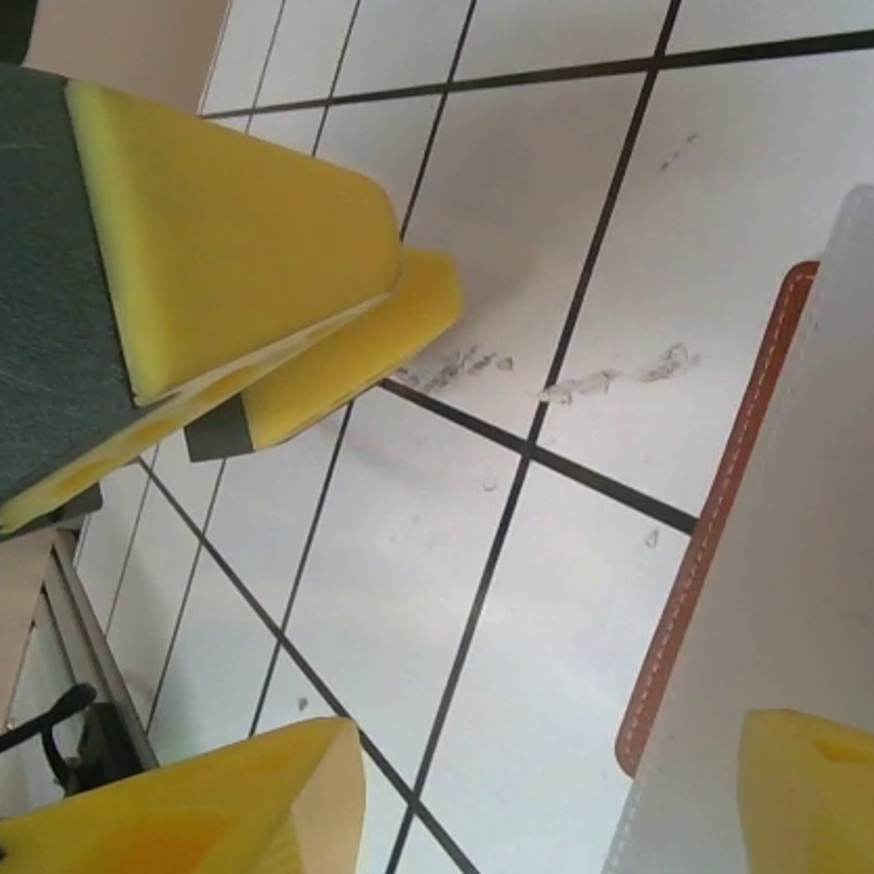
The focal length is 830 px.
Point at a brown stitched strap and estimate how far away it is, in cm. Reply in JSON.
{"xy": [795, 287], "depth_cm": 15.1}
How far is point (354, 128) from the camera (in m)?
0.33
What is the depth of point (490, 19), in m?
0.26
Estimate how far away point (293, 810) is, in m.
0.07
